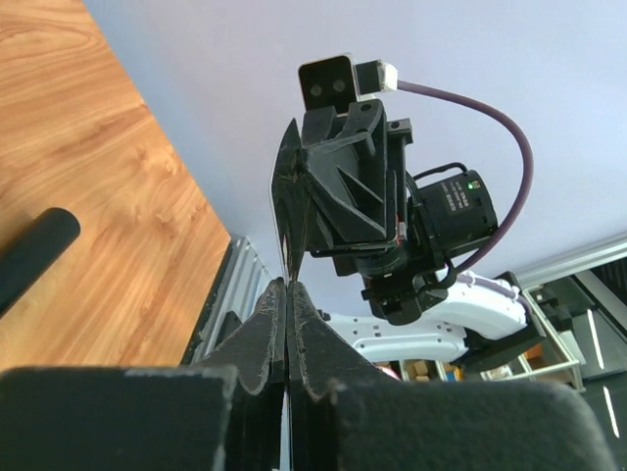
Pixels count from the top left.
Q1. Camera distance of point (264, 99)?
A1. Maybe 68.0 centimetres.

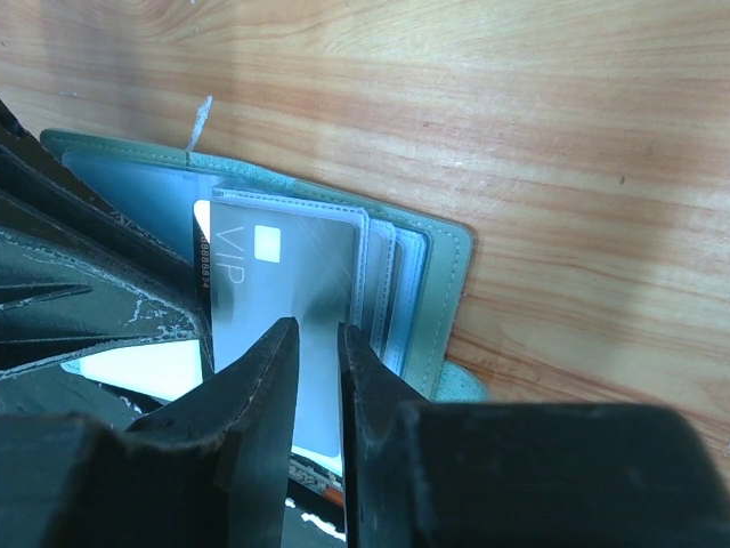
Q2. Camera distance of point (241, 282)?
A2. Maybe 15.4 centimetres.

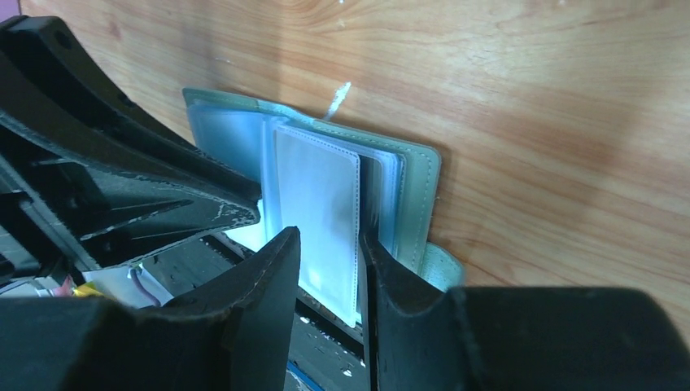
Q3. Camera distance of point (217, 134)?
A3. Maybe 19.7 centimetres.

